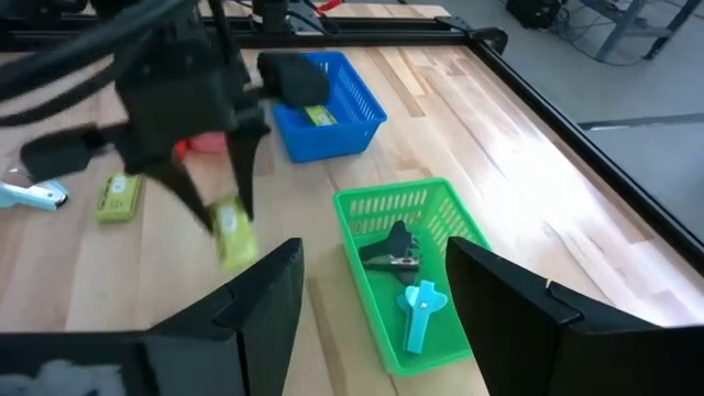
What lateral offset do the fingertips have to make up to be aligned with the dark stapler remover @ (394, 253)? Measure in cm. Answer in JSON. Use signs: + is left.
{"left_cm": -2.5}
